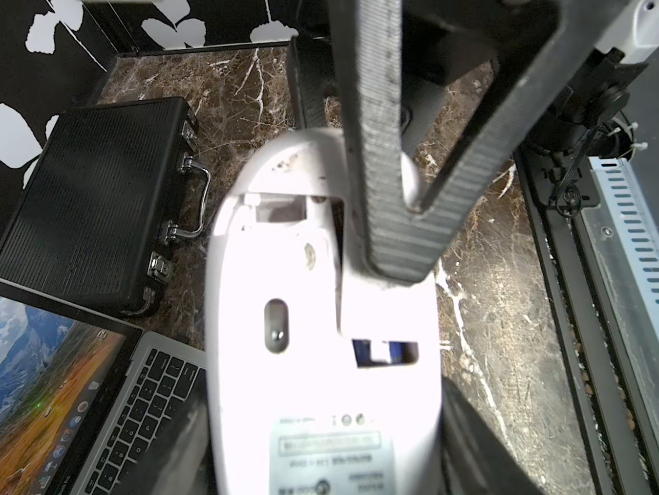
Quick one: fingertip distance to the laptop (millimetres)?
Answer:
368 mm.
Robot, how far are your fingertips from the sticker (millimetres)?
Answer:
22 mm.
